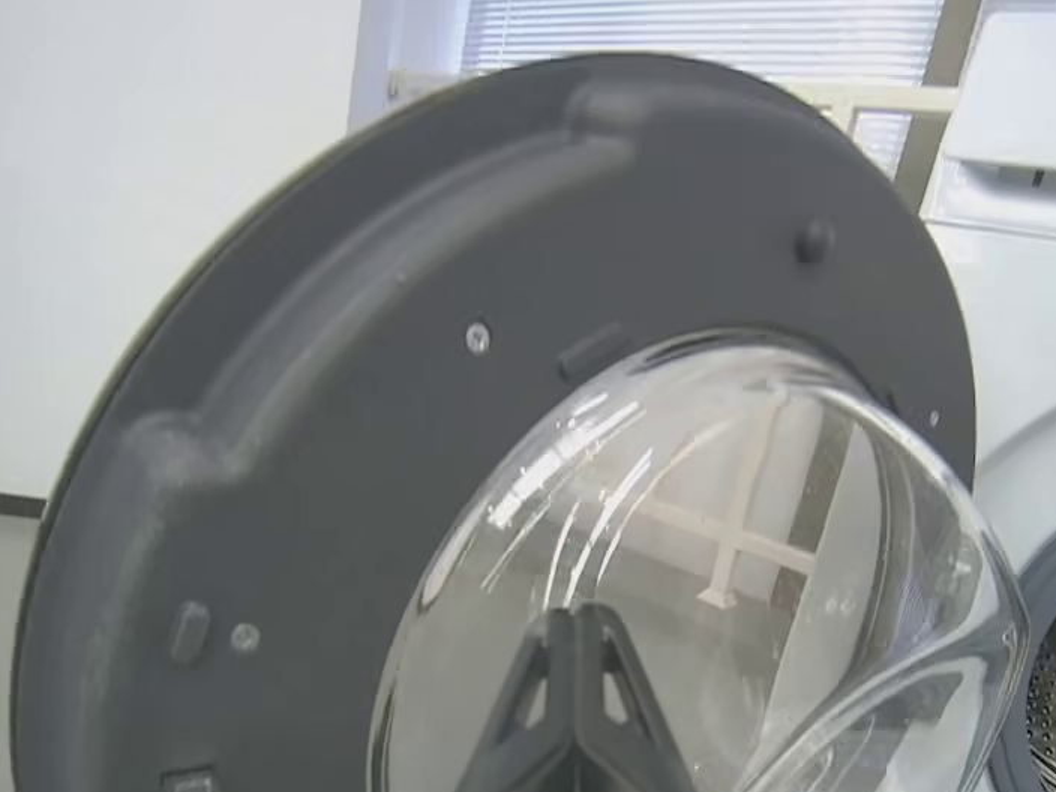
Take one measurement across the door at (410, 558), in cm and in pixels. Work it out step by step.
Actual span ~ 29.1 cm
Edges: (26, 601), (968, 496)
Span in the image = sqrt((968 - 26)**2 + (601 - 496)**2) = 948 px
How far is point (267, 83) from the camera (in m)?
1.17
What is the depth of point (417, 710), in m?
0.21
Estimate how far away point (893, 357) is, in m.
0.31
